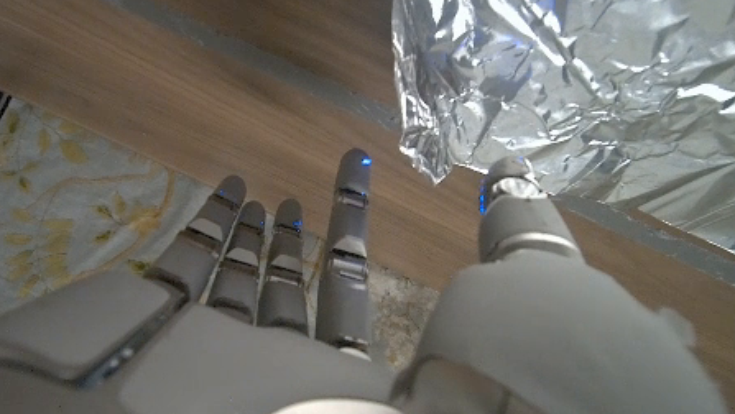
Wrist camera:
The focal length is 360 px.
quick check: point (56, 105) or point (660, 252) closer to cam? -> Point (660, 252).
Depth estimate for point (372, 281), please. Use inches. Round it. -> Roughly 18 in.
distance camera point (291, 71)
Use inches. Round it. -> Roughly 8 in.
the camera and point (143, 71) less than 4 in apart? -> No.
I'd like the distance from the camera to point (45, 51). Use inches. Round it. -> Roughly 11 in.
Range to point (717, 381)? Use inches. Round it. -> Roughly 16 in.
